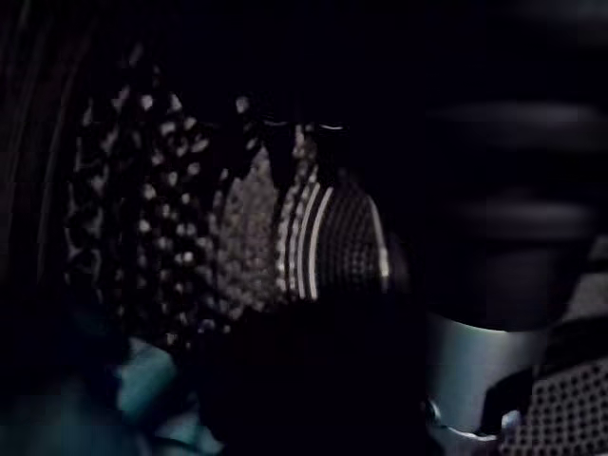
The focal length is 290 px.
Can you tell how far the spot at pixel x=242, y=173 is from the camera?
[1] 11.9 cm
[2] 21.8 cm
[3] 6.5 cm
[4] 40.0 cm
[1] 11.9 cm
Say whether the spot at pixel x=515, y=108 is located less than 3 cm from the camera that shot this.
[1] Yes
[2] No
[2] No
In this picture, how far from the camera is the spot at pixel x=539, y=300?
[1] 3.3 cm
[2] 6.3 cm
[2] 6.3 cm
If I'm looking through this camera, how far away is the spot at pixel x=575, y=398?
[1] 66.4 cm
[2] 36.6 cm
[2] 36.6 cm
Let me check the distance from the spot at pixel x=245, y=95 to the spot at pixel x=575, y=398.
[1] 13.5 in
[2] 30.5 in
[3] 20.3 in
[3] 20.3 in
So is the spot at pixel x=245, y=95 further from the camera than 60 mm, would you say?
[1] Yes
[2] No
[1] Yes
